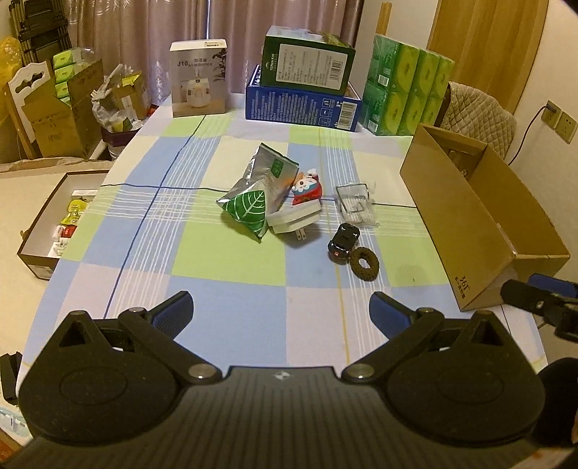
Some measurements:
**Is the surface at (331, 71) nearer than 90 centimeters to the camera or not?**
Yes

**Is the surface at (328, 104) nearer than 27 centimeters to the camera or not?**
No

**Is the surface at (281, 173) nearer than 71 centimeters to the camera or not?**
Yes

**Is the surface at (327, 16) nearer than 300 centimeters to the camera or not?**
Yes

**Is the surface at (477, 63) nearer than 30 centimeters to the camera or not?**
No

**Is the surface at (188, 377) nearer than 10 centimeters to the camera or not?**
Yes

